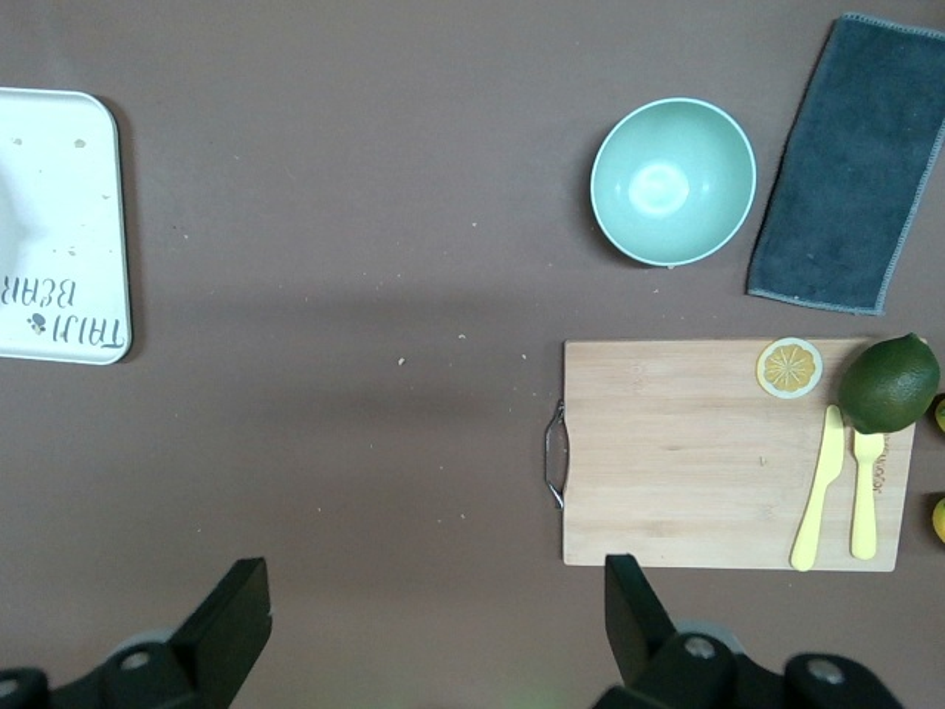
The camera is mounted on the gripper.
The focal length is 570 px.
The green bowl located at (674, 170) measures 132 mm across.
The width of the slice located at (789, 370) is 59 mm.
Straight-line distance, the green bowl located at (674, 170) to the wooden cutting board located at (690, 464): 278 mm.
